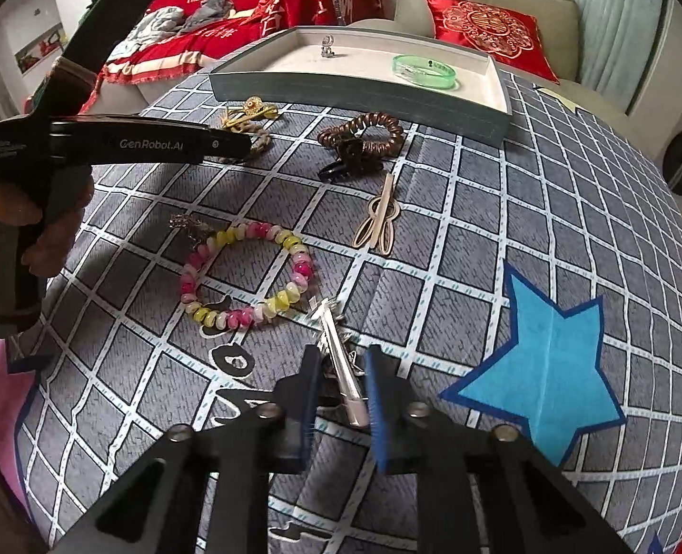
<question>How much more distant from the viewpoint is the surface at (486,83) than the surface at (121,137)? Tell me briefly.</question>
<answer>7.6 inches.</answer>
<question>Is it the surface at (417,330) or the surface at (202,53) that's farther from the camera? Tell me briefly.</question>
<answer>The surface at (202,53), by depth.</answer>
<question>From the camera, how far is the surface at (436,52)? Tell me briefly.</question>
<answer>Around 11.8 inches.</answer>
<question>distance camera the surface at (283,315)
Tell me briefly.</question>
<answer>Roughly 5.5 inches.</answer>
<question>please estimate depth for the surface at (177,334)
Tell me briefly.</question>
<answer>The surface at (177,334) sits about 5.3 inches away.</answer>
